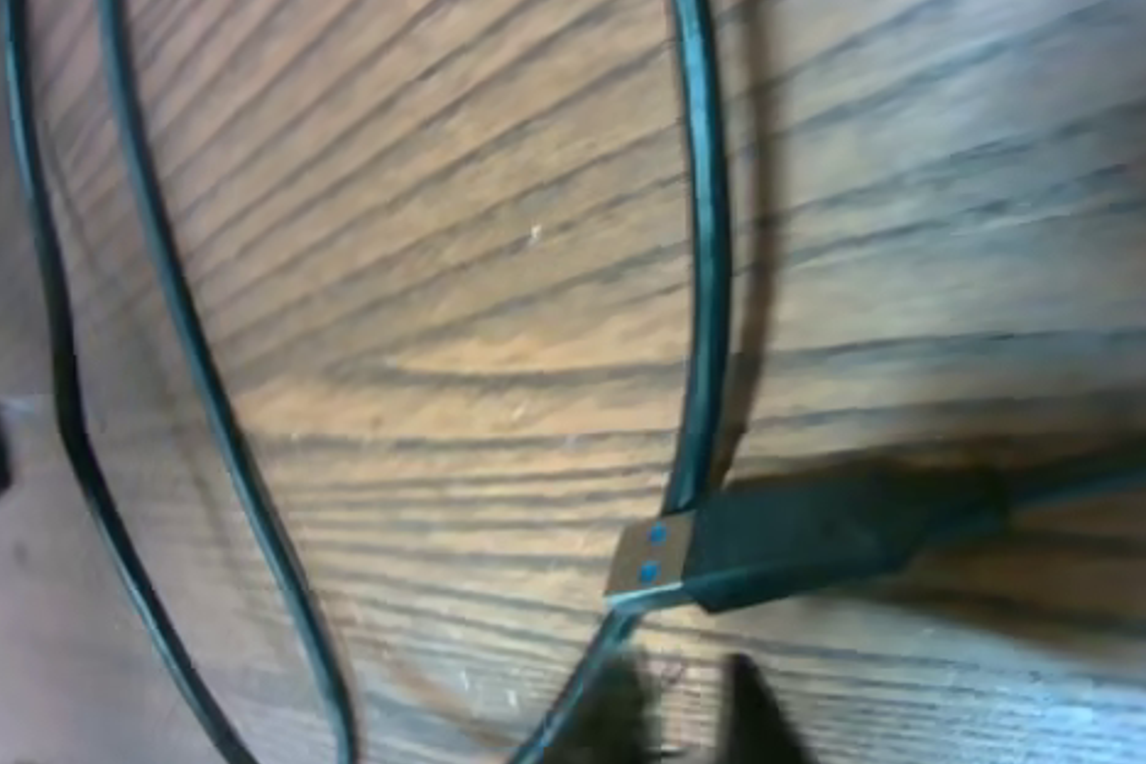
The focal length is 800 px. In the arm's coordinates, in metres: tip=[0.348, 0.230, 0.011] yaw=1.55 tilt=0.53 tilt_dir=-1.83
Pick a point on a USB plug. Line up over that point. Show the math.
USB plug: pixel (775, 547)
Spot straight below the gripper: (766, 608)
Error right in the image ≈ 0.008 m
Error up in the image ≈ 0.019 m
Image right, in the arm's axes = (cos(yaw), sin(yaw)) = (cos(1.55), sin(1.55)) = (0.021, 1.000)
Image up, in the arm's axes = (-sin(yaw), cos(yaw)) = (-1.000, 0.021)
Move = error right · image right + error up · image up = 0.008 · (0.021, 1.000) + 0.019 · (-1.000, 0.021) = (-0.019, 0.008) m
New position = tip + move = (0.348, 0.230) + (-0.019, 0.008) = (0.329, 0.238) m
Distance to move = √((-0.019)² + 0.008²) = 0.021 m
Already lined up (within 0.02 m)? 0.021 ≥ 0.02, so no
